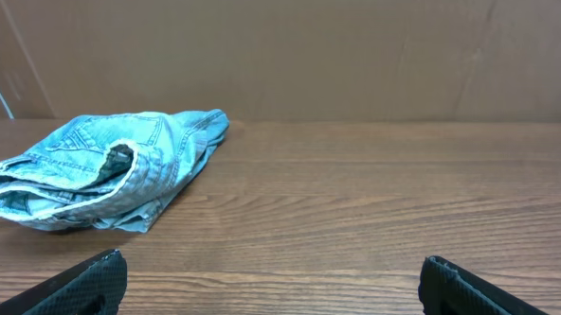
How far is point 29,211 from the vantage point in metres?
0.32

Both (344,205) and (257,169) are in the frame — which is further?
(257,169)

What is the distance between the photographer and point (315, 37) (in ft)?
1.76

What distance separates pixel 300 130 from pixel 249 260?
0.33m

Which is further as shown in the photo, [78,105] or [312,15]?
[78,105]

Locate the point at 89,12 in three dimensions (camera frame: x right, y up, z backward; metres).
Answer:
(-0.320, 0.243, -0.507)

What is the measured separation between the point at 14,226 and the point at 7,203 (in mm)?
56

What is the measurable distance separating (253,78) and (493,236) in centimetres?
43.9

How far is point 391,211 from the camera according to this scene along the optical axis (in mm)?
383

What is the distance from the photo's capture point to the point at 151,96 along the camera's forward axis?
1.928 feet

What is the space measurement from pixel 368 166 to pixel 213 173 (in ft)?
0.77

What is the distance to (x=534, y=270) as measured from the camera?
309 millimetres

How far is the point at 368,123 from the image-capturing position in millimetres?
621

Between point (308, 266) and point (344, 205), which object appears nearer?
point (308, 266)

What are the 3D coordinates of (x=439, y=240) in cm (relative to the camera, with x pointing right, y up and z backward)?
(17.6, -9.2, -34.1)

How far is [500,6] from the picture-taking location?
1.724 ft

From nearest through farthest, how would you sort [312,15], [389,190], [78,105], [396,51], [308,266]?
[308,266]
[389,190]
[312,15]
[396,51]
[78,105]

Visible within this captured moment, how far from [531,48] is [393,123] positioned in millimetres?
274

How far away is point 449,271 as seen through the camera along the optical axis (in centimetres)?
8.1

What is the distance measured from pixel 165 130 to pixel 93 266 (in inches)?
15.84

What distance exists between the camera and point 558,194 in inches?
16.63

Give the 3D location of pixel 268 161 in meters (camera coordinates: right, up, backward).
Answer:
(-0.019, -0.006, -0.483)

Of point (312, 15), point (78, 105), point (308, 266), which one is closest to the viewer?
point (308, 266)
